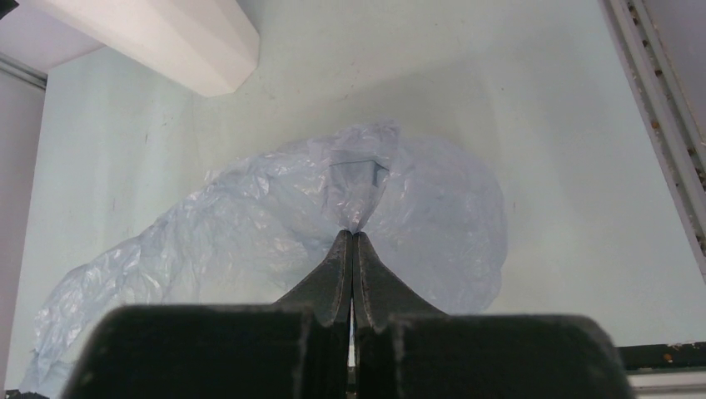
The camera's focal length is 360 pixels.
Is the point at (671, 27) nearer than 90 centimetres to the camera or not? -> yes
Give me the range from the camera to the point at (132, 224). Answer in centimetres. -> 65.6 centimetres
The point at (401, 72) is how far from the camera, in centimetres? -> 55.1 centimetres
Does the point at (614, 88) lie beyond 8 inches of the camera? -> yes
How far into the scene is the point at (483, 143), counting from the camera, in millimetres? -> 486 millimetres
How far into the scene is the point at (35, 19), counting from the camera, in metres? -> 0.725 metres
